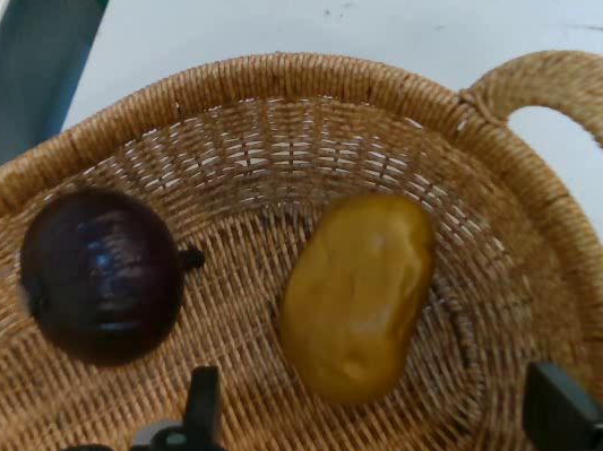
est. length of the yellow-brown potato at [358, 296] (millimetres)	91
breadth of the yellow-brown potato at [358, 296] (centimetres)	5.6
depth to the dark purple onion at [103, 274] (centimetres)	28.5
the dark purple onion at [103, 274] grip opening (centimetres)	7.5
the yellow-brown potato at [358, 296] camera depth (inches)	11.0
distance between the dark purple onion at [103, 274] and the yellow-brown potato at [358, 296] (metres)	0.105
